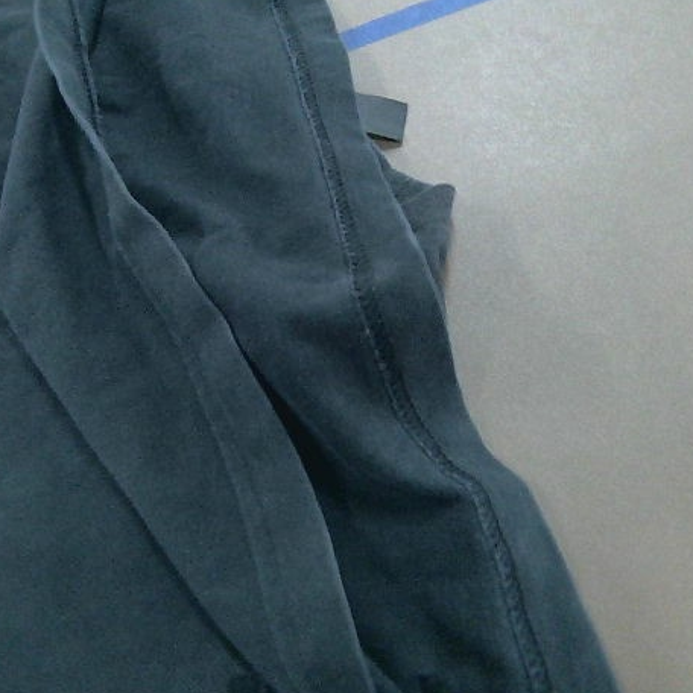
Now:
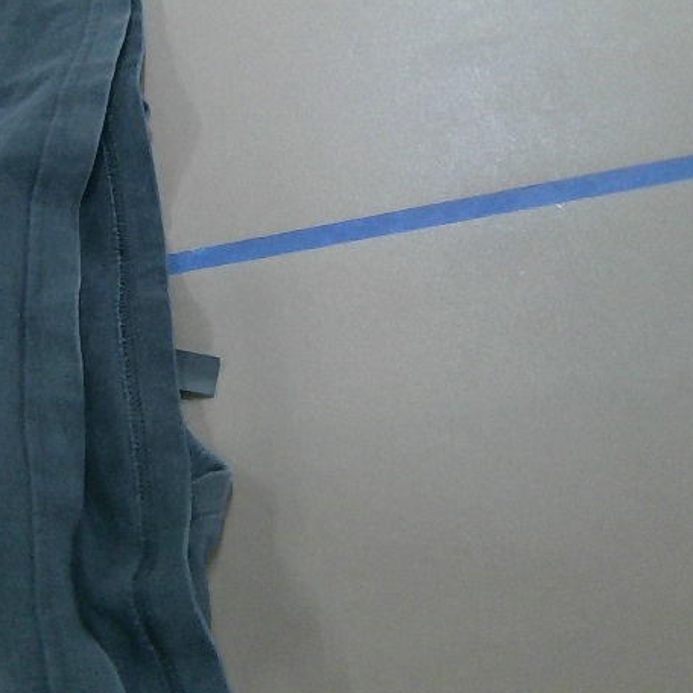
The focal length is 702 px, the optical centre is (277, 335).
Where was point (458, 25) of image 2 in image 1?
out of view
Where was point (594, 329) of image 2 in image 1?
out of view
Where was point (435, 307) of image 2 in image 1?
out of view
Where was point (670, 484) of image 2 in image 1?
out of view
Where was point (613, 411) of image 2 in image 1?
out of view
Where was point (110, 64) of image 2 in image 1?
out of view
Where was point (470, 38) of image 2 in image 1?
out of view
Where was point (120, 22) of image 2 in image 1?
out of view
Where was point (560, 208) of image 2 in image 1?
out of view
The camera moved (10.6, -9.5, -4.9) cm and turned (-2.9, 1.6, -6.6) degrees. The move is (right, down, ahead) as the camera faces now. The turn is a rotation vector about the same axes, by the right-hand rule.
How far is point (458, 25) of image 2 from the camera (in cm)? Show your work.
Same point in image 1: out of view, so can't triangulate
Depth by eye ≈ 31.5 cm
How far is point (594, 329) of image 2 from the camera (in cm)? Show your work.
Same point in image 1: out of view, so can't triangulate
Depth by eye ≈ 26.0 cm
